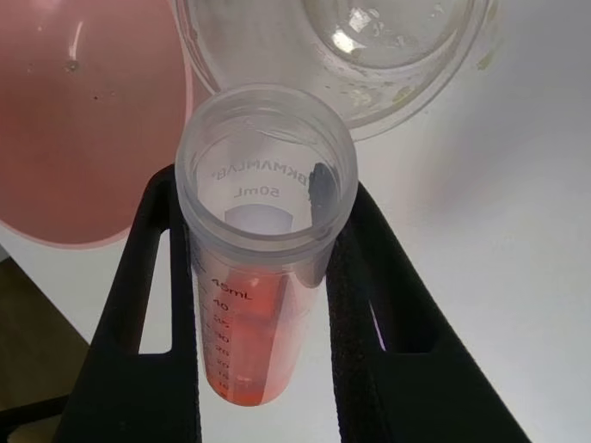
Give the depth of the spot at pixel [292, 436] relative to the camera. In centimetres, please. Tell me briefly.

The spot at pixel [292, 436] appears at a camera distance of 33.7 centimetres.

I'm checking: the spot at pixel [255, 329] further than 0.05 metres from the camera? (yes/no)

yes

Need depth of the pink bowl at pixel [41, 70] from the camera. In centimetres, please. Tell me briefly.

In this image, the depth of the pink bowl at pixel [41, 70] is roughly 27.3 centimetres.

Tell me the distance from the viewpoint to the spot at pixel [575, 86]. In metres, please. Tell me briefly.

In this image, the depth of the spot at pixel [575, 86] is roughly 0.228 metres.

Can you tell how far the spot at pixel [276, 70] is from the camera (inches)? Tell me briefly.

Looking through the camera, the spot at pixel [276, 70] is about 10.3 inches away.

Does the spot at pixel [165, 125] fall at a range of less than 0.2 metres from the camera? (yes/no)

no

